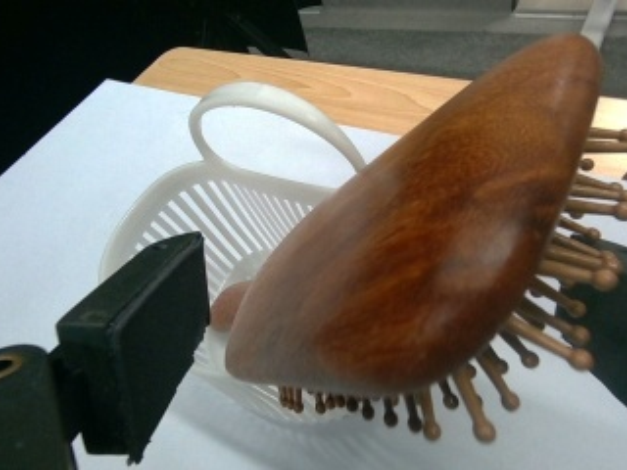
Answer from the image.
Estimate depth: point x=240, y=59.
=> Roughly 19.6 inches from the viewpoint.
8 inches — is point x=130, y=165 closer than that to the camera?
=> nope
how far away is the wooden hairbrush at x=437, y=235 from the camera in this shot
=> The depth is 2.3 inches.
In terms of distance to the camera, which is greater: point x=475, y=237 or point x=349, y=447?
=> Point x=349, y=447 is the farther one.
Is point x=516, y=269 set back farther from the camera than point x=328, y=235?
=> nope
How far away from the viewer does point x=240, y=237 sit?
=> Approximately 10.1 inches.
